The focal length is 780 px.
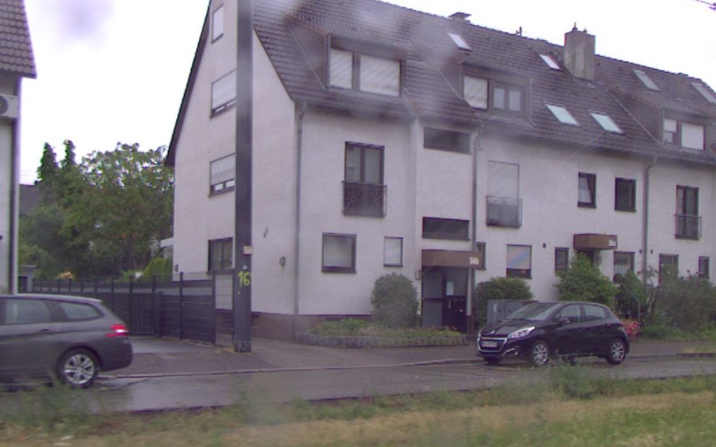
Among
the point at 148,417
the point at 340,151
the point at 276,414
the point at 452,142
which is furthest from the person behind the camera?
the point at 452,142

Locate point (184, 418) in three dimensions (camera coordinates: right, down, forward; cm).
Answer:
(-187, 202, 825)

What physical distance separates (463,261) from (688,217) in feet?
41.5

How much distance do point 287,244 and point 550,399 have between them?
1382 cm

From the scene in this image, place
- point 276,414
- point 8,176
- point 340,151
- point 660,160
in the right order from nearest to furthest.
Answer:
point 276,414
point 8,176
point 340,151
point 660,160

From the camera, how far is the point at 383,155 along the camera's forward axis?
25.0 m

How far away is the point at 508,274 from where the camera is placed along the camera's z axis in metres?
25.7

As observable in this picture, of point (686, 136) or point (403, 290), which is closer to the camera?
point (403, 290)

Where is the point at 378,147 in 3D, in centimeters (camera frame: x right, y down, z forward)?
(63, -229, 2509)

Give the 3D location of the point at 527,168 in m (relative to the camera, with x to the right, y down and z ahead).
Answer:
(6.06, -1.85, 28.33)

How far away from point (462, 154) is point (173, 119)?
12.6 meters

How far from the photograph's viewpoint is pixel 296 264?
2319 cm

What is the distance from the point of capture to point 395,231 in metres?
25.2

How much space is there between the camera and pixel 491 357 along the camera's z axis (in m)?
17.3

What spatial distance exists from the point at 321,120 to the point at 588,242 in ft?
39.7

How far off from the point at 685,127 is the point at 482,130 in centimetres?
1167

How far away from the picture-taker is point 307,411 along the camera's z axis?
355 inches

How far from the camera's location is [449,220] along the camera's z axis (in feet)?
88.0

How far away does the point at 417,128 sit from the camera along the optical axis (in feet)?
82.5

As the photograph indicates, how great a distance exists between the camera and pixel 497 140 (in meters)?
27.7

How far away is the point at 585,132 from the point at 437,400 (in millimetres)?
21947

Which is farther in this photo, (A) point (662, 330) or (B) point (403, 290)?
(A) point (662, 330)

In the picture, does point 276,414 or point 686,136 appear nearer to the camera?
point 276,414
